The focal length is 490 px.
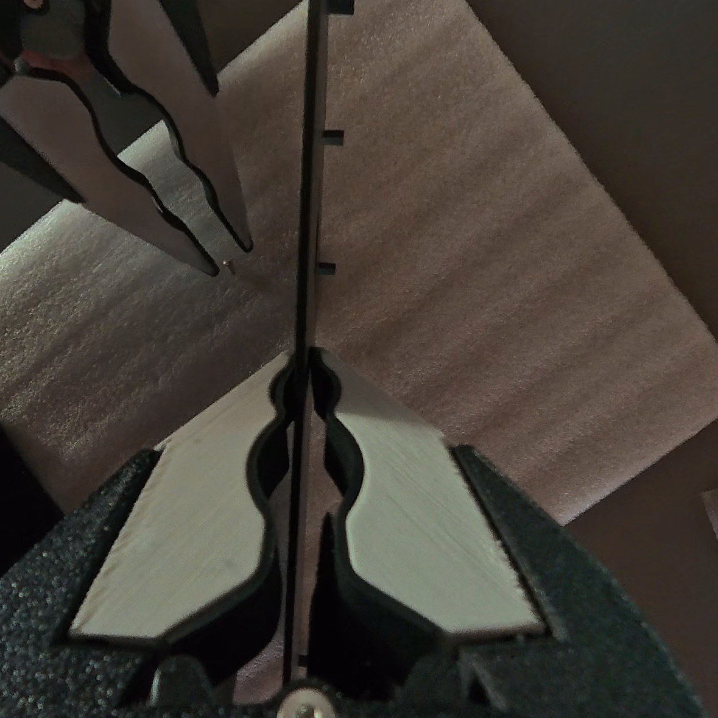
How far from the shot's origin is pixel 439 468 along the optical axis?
91 mm

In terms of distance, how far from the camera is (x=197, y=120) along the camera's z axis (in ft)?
0.631

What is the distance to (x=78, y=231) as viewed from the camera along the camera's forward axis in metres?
0.236

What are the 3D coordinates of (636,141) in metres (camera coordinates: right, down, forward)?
(0.129, -0.101, 0.261)

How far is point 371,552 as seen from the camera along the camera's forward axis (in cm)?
7.2

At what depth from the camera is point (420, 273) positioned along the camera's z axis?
0.250 meters

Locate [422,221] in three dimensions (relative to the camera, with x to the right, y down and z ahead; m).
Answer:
(0.028, -0.065, 0.251)

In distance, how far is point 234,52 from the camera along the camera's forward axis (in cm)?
25.3

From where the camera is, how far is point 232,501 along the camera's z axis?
0.079m

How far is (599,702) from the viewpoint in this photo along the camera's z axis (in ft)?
0.184

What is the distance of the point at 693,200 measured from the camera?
0.262m

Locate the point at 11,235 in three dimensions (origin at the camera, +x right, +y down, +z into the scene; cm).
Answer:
(-18.1, -6.2, 24.2)
